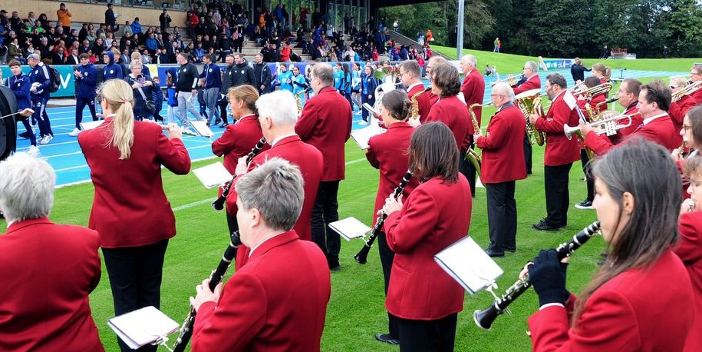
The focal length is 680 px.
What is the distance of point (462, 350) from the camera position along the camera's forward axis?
213 inches

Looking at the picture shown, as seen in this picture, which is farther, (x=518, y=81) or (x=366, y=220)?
(x=518, y=81)

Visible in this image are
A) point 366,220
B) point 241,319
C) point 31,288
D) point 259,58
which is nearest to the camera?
point 241,319

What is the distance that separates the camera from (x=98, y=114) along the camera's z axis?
19312 mm

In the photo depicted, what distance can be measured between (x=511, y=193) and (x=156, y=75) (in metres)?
14.9

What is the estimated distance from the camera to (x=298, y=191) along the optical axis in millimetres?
2752

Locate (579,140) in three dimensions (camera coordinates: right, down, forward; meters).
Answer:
(2.98, -0.46, 8.66)

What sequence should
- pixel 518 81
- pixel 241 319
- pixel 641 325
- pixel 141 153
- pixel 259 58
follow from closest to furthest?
pixel 641 325, pixel 241 319, pixel 141 153, pixel 518 81, pixel 259 58

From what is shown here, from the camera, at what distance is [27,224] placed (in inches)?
120

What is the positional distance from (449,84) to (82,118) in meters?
14.4

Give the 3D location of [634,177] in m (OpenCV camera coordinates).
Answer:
(0.90, 0.00, 2.09)

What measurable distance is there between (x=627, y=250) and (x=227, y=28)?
30980 mm

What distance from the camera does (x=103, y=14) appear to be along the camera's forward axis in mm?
28629

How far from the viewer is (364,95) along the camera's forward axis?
22758 mm

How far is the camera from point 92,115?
1891 cm

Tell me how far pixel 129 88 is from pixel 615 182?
3468 mm

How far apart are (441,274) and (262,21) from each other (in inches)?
1257

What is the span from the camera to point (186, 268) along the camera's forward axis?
7362 millimetres

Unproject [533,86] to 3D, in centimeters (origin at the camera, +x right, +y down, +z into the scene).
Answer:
(286, -140, 1044)

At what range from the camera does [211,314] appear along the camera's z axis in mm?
2683

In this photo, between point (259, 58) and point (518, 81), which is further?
point (259, 58)

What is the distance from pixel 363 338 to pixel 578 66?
2065 cm

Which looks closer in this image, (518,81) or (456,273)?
(456,273)
